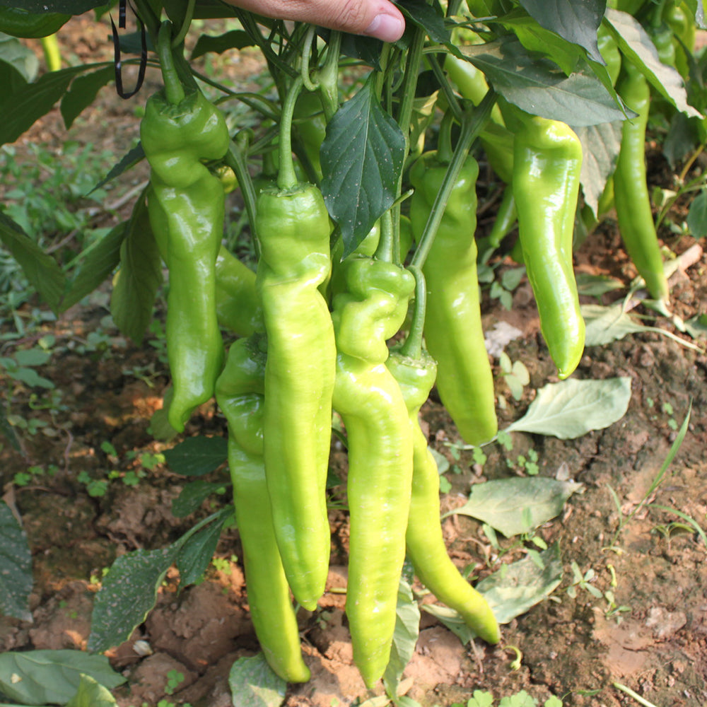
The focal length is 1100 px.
<question>Give me the depth of the pepper stem near [452, 174]. Use mm. A rough figure will do. Don't use digits.</question>
<answer>five hundred seventeen millimetres</answer>
<question>Where along the depth axis is the long green pepper near [185, 228], counting from the camera in mm? A rough figure will do. Don't use digits.</question>
<answer>four hundred ninety-four millimetres</answer>
<question>What's the z-distance of the green pepper near [298, 367] from the camera in mm? A rough figure will do. Don't use digits.</question>
<answer>four hundred fifty-four millimetres</answer>
